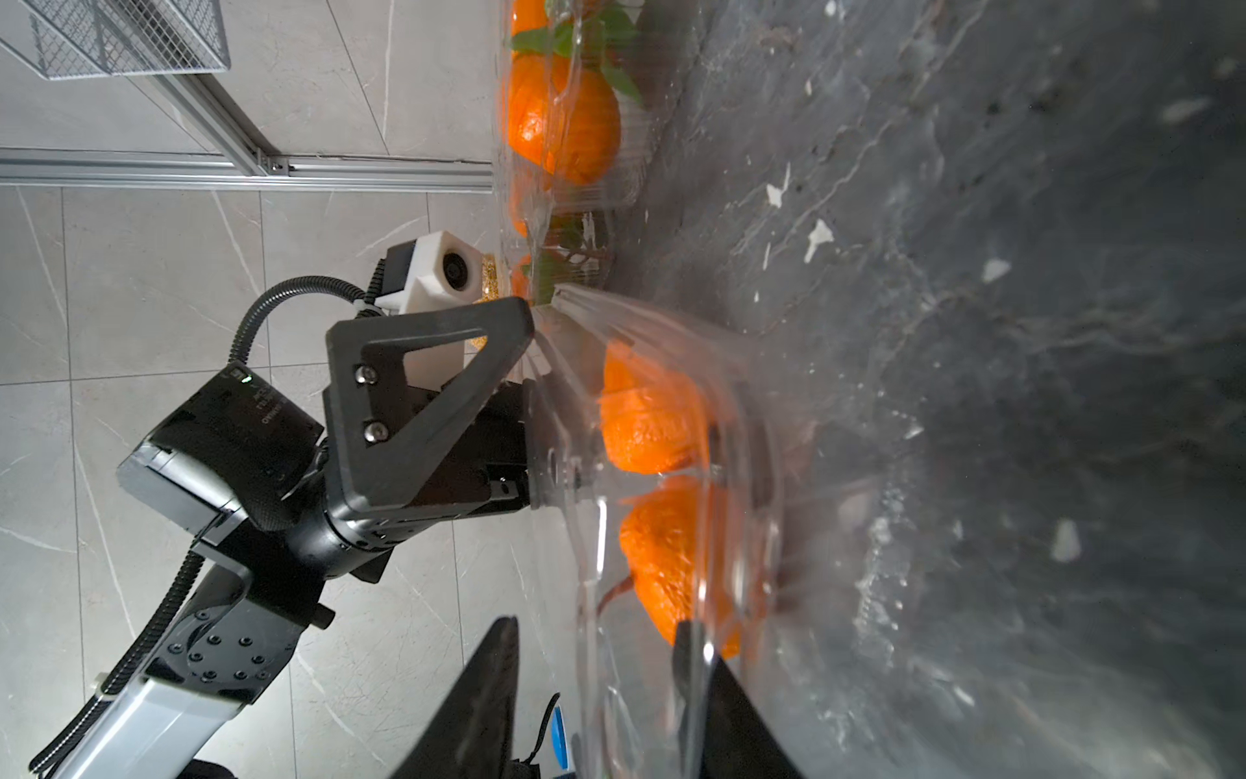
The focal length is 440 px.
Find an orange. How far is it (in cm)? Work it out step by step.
Location: (564, 134)
Opposite edges: (508, 117), (620, 123)
Size in the image = sqrt((620 - 508)^2 + (123 - 117)^2) = 112 px
Actual size: about 5.1 cm
Depth = focal length * actual size / size in the image = 440 * 5.1 / 112 = 20.0 cm
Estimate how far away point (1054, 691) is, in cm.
7.6
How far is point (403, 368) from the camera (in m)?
0.169
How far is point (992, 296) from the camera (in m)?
0.080
